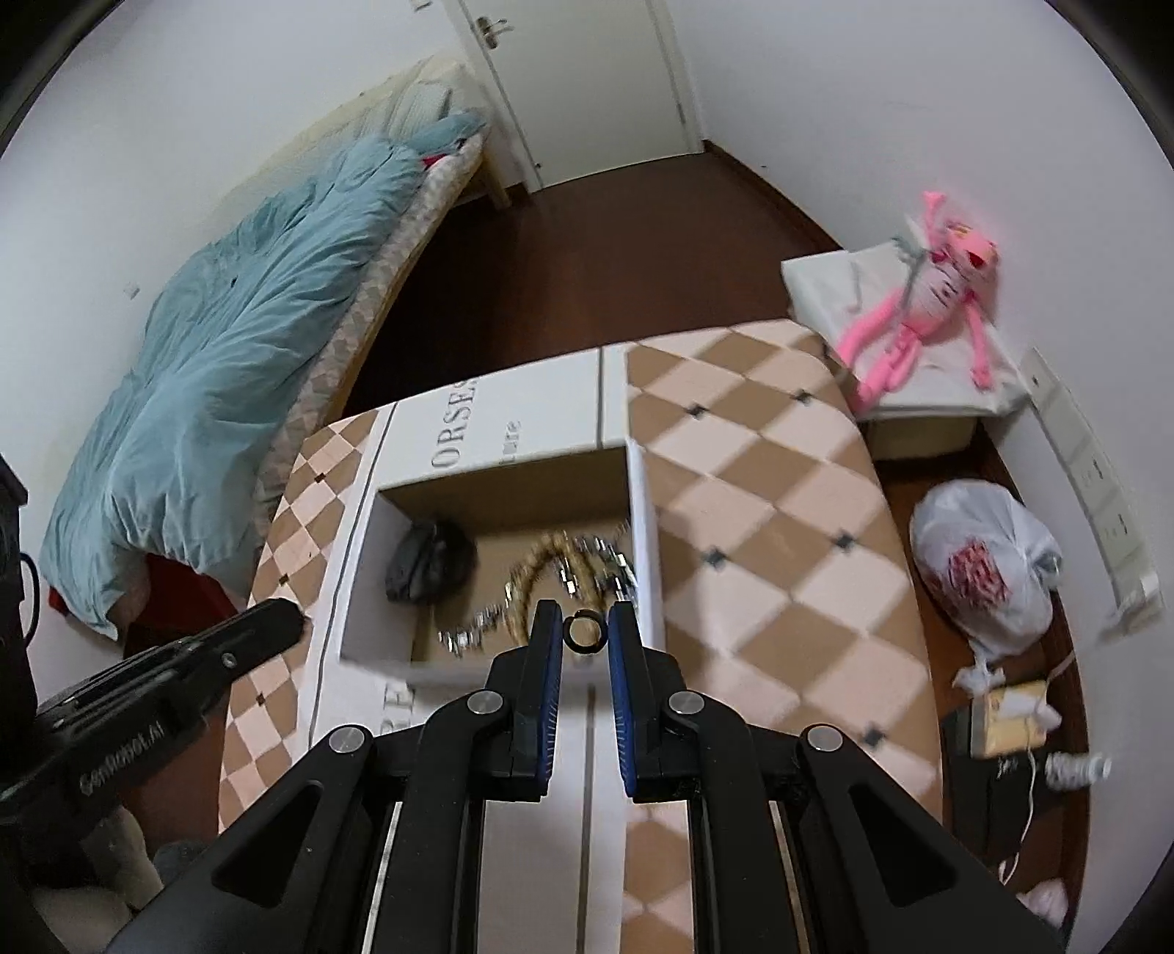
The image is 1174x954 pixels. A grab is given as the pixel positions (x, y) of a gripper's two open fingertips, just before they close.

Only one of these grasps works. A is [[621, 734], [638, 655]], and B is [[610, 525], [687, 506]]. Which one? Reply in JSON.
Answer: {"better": "B", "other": "finger_hits_object"}

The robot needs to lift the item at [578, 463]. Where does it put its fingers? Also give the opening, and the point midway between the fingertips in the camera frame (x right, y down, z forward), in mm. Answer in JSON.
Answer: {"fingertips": [[490, 712], [504, 641]], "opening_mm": 40, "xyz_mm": [-45, 93, 223]}

